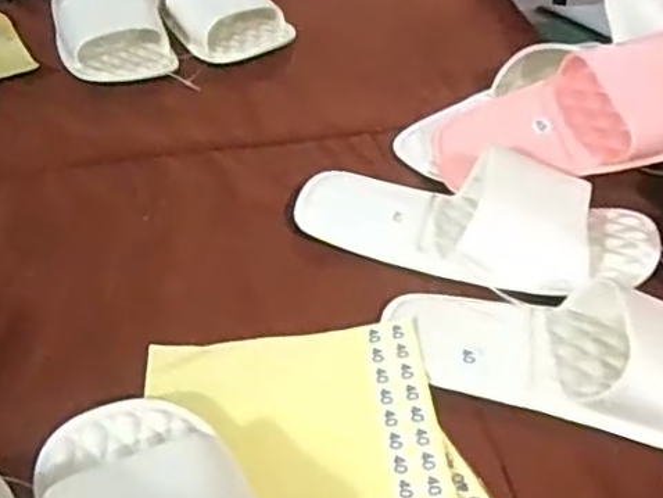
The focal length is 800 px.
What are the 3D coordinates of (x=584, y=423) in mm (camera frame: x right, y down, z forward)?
(132, 91, 445)

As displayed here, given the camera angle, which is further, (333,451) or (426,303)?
(426,303)

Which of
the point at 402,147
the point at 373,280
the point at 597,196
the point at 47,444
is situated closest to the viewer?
the point at 47,444

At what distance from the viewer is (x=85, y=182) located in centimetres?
61.9

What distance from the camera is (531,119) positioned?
23.95 inches

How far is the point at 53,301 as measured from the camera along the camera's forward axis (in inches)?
20.59

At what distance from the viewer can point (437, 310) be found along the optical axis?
49.7cm

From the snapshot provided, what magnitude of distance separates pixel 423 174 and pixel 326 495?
0.961 ft

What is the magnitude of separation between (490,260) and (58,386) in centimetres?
27.9

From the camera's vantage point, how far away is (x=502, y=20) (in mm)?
842

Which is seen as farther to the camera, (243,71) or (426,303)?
(243,71)

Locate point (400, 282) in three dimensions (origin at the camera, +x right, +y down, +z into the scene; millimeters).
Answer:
(44, 21, 528)

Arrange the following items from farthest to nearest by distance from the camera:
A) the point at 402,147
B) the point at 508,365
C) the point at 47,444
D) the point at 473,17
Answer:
the point at 473,17 → the point at 402,147 → the point at 508,365 → the point at 47,444

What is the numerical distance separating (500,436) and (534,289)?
116 mm

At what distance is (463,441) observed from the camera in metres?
0.435

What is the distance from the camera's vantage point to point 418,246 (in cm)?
54.5

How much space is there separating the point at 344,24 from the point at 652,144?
0.355 metres

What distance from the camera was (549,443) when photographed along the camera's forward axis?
0.438 m

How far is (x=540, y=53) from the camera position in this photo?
0.704 meters

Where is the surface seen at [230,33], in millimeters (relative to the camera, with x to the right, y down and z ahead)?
(-100, -213, 771)

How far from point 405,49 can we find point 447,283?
0.343 m
